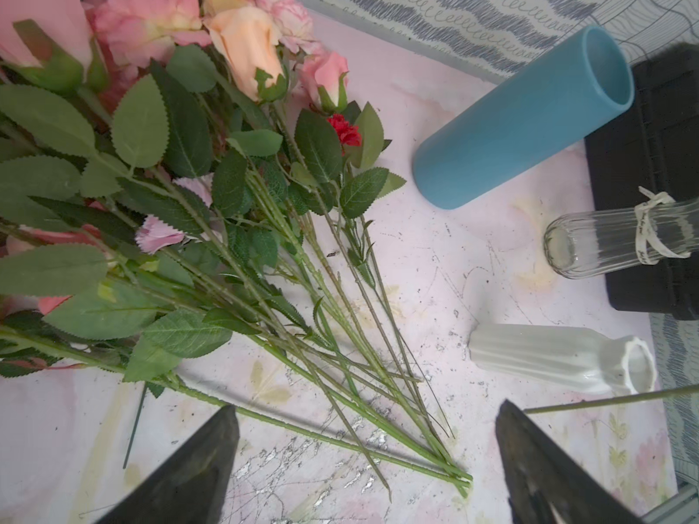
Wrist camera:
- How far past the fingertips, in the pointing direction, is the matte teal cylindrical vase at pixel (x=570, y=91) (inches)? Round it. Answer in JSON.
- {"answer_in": 8}
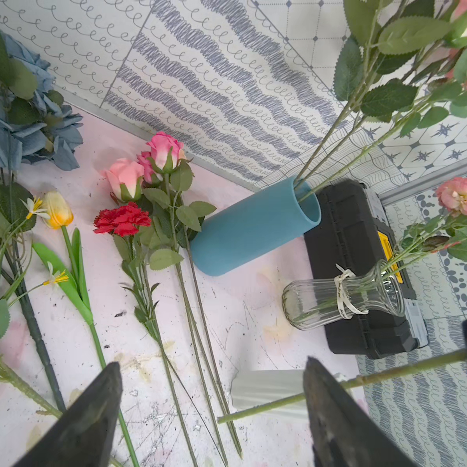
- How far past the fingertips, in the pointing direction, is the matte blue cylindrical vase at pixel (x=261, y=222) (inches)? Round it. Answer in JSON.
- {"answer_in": 10}
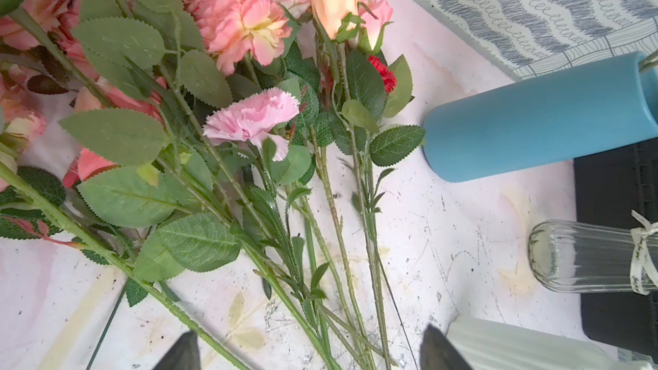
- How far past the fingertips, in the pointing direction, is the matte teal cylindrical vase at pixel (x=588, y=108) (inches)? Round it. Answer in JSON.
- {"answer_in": 9}
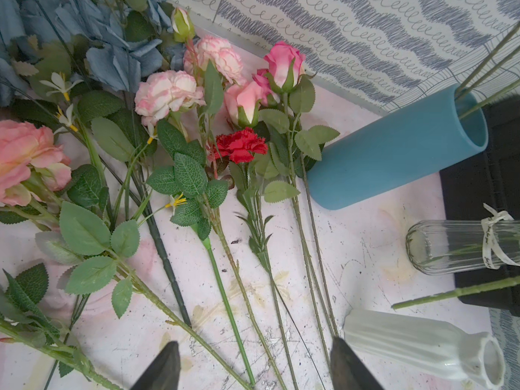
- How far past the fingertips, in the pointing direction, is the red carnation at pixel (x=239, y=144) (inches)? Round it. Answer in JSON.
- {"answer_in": 10}
